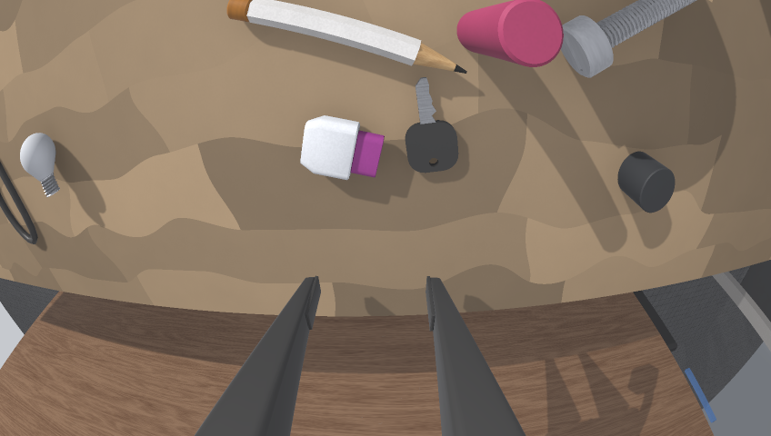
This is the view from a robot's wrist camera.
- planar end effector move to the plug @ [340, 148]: 1.1 cm to the left and 6.5 cm up.
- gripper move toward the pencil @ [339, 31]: 1.0 cm to the left, 11.0 cm up and 0.3 cm forward.
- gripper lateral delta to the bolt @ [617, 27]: 9.4 cm to the right.
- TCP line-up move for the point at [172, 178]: 10.3 cm to the left and 5.0 cm up.
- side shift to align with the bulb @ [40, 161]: 19.5 cm to the left.
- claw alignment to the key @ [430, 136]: 2.4 cm to the right and 6.9 cm up.
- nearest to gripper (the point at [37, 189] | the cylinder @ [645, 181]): The cylinder @ [645, 181].
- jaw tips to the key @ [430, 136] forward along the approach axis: 1.0 cm.
